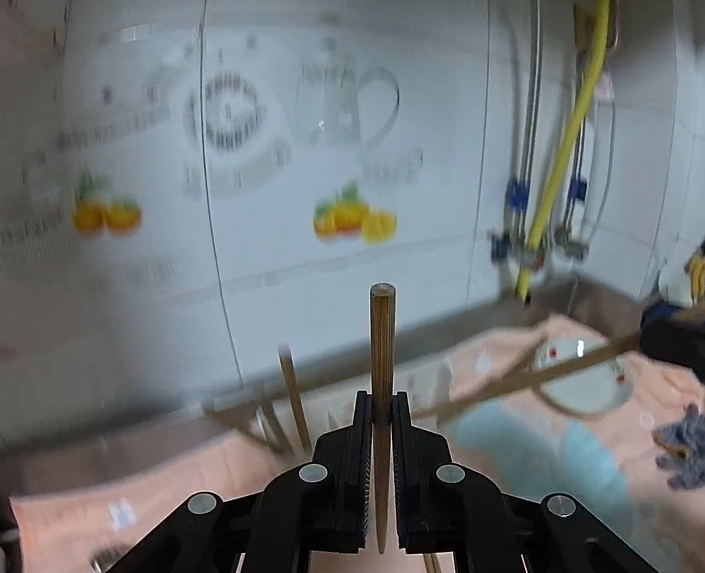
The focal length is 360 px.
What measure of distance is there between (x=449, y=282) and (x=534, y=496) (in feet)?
0.988

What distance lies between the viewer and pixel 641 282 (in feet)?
1.678

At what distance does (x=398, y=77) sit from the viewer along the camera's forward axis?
0.325 meters

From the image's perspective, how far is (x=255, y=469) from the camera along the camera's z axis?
1.151ft

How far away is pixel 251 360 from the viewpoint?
1.224ft

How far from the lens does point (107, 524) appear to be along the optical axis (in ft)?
0.901

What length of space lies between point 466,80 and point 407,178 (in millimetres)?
147

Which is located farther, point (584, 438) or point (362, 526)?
point (584, 438)

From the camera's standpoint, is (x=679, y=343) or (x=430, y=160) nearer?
(x=679, y=343)

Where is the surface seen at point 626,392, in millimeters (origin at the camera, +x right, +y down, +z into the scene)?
(431, 162, 429)

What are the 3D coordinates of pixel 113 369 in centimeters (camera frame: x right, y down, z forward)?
(-24.1, 7.7, 29.5)

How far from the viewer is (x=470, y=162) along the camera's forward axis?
0.413 m

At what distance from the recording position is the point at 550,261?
1.920 ft

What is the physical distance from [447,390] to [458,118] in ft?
1.013

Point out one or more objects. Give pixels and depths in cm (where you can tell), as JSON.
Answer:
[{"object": "yellow hose", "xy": [566, 151], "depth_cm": 41.1}, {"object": "grey cloth", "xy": [697, 454]}, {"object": "white bowl", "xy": [584, 378]}, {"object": "wooden chopstick", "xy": [382, 355]}, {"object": "pink towel", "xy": [195, 465], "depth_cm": 32.7}]

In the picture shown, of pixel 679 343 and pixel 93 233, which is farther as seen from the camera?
pixel 93 233

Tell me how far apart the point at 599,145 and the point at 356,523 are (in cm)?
70.4

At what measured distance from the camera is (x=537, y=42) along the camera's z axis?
1.043ft
